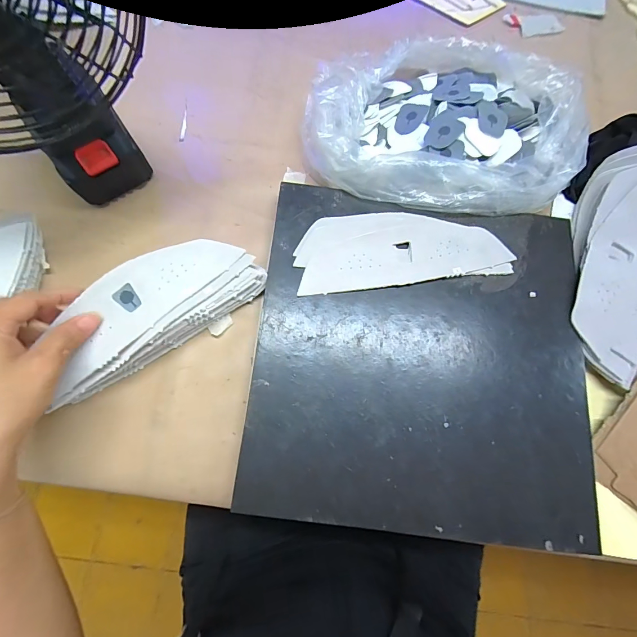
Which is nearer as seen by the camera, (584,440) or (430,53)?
(584,440)

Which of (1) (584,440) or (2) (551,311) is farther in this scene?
(2) (551,311)

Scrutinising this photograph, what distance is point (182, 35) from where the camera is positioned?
418 mm

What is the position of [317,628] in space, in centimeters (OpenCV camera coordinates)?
(-0.1, 29.4, 32.1)

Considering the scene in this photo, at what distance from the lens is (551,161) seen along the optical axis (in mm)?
327

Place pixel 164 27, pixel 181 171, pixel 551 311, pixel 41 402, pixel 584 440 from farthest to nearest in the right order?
1. pixel 164 27
2. pixel 181 171
3. pixel 551 311
4. pixel 584 440
5. pixel 41 402

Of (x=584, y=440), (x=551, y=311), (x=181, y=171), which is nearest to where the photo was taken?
(x=584, y=440)

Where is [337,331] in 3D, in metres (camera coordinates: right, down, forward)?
(0.017, 0.012, 0.310)

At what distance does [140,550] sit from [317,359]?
0.953 m

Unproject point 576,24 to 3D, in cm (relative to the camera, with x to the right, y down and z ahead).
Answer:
(34.4, -39.2, 45.1)

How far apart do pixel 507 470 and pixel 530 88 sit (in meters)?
0.377

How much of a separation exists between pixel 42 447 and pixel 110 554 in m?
0.863

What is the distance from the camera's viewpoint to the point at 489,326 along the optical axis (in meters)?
0.313

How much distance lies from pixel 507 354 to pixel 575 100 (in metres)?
0.254

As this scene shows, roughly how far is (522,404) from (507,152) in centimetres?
24.9

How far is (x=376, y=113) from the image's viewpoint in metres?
0.379

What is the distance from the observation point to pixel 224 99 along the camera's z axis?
399mm

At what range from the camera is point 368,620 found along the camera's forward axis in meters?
0.319

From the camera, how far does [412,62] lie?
1.282ft

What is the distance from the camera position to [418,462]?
0.284 meters

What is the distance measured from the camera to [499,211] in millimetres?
338

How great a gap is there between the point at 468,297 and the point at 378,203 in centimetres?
12.8

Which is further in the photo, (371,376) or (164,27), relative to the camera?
(164,27)
